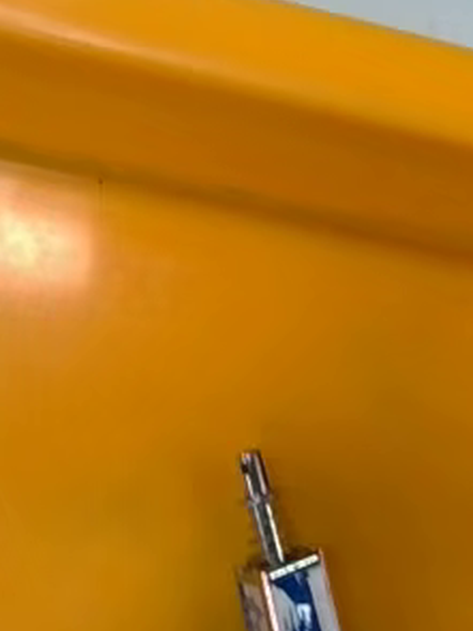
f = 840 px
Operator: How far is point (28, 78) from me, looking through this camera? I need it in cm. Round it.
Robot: 13 cm
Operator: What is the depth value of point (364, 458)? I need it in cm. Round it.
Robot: 19 cm
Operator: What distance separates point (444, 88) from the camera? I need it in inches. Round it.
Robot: 5 in
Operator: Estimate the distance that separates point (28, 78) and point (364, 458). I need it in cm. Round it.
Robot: 11 cm
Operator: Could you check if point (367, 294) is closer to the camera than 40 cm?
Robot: yes
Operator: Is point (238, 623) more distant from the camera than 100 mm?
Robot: yes
